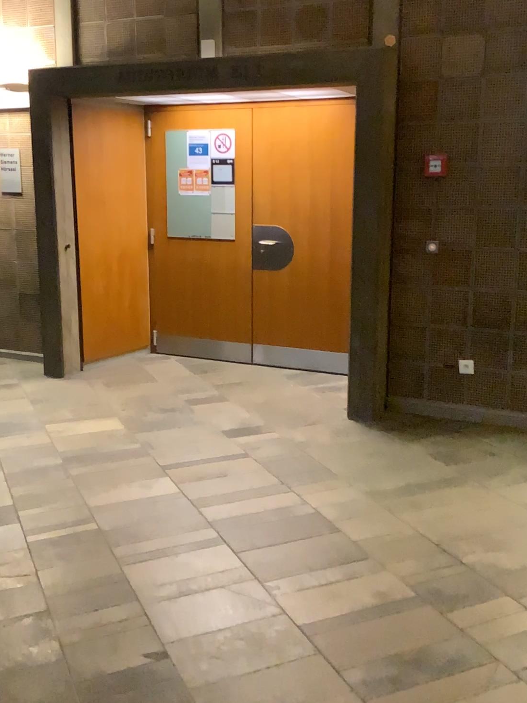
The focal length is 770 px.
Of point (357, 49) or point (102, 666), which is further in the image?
point (357, 49)

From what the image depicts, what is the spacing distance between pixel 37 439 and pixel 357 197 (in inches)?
94.7

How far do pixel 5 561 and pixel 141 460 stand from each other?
1.15m

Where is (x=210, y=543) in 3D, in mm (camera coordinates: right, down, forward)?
(-221, 796, 3221)

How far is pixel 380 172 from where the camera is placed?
4.69 m

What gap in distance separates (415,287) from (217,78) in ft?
5.99

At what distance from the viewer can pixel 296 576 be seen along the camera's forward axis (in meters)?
2.97

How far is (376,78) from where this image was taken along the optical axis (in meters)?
4.59

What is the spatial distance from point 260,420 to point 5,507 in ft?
5.79

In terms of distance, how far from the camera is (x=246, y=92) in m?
4.68

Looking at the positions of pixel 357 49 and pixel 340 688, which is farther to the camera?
pixel 357 49

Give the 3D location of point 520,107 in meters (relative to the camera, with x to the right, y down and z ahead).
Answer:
(1.50, -1.42, 4.40)

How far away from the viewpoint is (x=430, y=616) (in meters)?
2.73

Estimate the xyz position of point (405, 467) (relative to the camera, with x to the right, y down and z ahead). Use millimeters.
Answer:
(746, 611, 4071)

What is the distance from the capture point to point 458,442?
4.47 meters

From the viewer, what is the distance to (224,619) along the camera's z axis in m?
2.68

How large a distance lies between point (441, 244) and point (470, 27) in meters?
1.28

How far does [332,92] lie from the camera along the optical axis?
462 centimetres

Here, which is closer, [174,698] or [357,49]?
[174,698]

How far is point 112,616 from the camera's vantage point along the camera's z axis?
2692 millimetres

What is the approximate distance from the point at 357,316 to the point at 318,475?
4.10 feet
